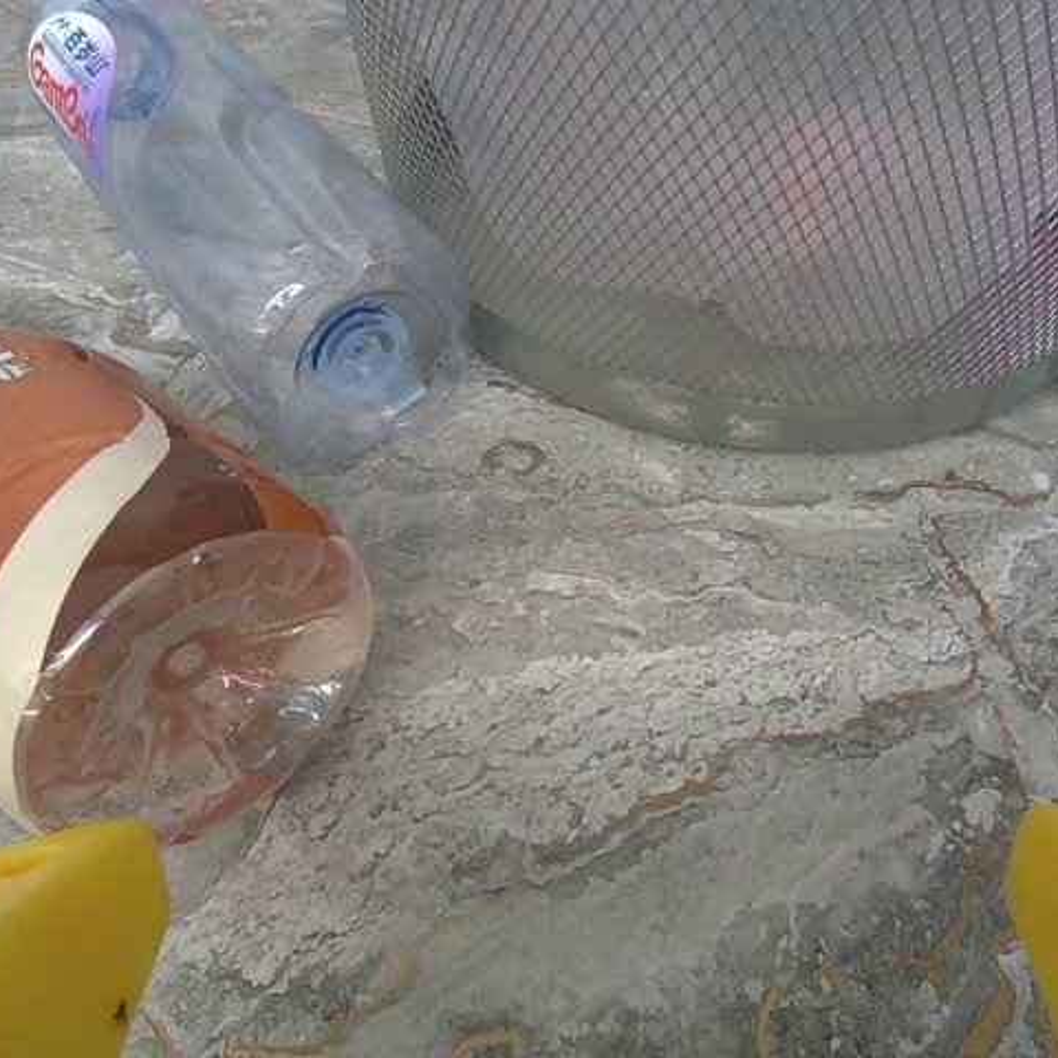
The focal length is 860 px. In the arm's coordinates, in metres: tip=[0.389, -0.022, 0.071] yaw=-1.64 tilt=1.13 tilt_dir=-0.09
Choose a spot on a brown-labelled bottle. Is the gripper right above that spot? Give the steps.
Brown-labelled bottle: at (69, 596)
Going straight down, the gripper lands at: (580, 974)
Offset right in the picture ≈ -0.061 m
Offset up in the picture ≈ 0.028 m
Picture right, in the arm's axes = (cos(yaw), sin(yaw)) = (cos(-1.64), sin(-1.64)) = (-0.069, -0.998)
Picture up, in the arm's axes = (-sin(yaw), cos(yaw)) = (0.998, -0.069)
Move = offset right × picture right + offset up × picture up = -0.061 × (-0.069, -0.998) + 0.028 × (0.998, -0.069) = (0.032, 0.059) m
Goal = tip + move = (0.389, -0.022) + (0.032, 0.059) = (0.421, 0.037) m
Distance to move = √(0.032² + 0.059²) = 0.067 m
Lined up (within 0.02 m)? 0.067 ≥ 0.02, so no
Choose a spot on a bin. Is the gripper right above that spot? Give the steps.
Bin: at (796, 199)
Going straight down, the gripper lands at: (580, 974)
Offset right in the picture ≈ 0.039 m
Offset up in the picture ≈ 0.106 m
Picture right, in the arm's axes = (cos(yaw), sin(yaw)) = (cos(-1.64), sin(-1.64)) = (-0.069, -0.998)
Picture up, in the arm's axes = (-sin(yaw), cos(yaw)) = (0.998, -0.069)
Move = offset right × picture right + offset up × picture up = 0.039 × (-0.069, -0.998) + 0.106 × (0.998, -0.069) = (0.103, -0.046) m
Goal = tip + move = (0.389, -0.022) + (0.103, -0.046) = (0.492, -0.068) m
Distance to move = √(0.103² + (-0.046)²) = 0.113 m
Lined up (within 0.02 m)? 0.113 ≥ 0.02, so no
